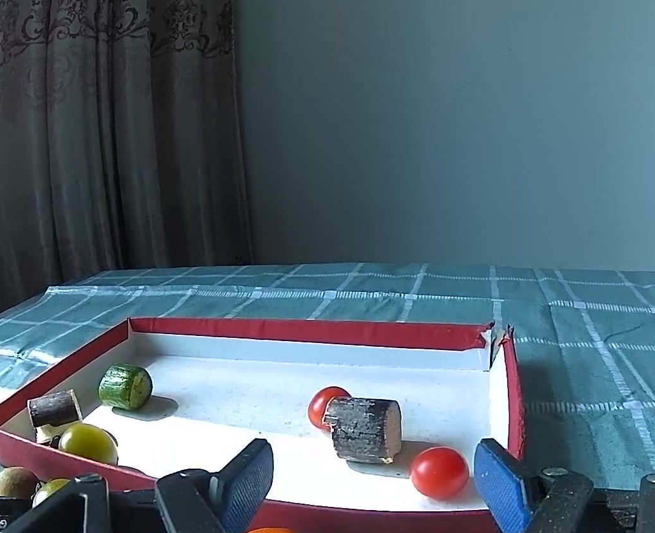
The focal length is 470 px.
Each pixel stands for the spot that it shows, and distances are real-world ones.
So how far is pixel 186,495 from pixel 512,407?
Roughly 0.20 metres.

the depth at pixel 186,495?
Roughly 0.08 metres.

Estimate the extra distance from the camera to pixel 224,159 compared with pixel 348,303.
Roughly 0.91 metres.

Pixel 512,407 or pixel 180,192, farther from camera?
Pixel 180,192.

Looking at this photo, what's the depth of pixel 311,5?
Roughly 1.22 metres.

